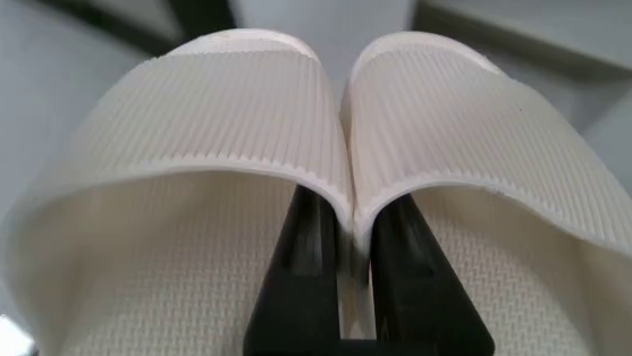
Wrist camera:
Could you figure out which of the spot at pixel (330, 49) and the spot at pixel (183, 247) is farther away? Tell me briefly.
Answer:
The farther one is the spot at pixel (330, 49).
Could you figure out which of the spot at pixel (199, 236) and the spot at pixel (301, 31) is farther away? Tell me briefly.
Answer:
The farther one is the spot at pixel (301, 31).
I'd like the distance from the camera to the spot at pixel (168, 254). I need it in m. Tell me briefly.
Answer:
0.149m from the camera.
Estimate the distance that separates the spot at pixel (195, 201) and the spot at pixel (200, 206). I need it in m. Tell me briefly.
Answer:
Around 0.003m.
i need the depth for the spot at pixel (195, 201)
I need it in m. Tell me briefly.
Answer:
0.162m from the camera.
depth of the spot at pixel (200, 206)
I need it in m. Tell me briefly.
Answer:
Somewhere near 0.161m.
